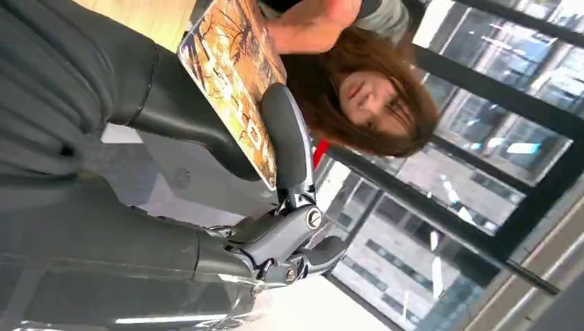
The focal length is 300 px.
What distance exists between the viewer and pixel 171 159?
4.267 feet

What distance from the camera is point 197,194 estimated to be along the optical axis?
1274 mm

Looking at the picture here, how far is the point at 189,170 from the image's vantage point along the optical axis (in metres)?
1.274

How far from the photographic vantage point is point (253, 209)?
3.929 ft

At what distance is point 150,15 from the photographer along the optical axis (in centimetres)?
52.9

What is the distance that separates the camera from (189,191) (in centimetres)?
129.0

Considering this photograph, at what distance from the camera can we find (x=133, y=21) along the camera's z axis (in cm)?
51.0

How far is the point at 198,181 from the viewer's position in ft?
4.151
